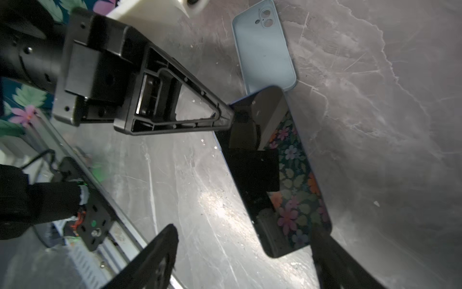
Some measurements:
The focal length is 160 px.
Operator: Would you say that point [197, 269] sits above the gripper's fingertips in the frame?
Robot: No.
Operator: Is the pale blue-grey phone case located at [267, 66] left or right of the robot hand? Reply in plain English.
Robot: To bring the tool in line with the pale blue-grey phone case located at [267, 66], nudge it right.
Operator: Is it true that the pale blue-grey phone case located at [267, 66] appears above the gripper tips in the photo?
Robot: Yes.
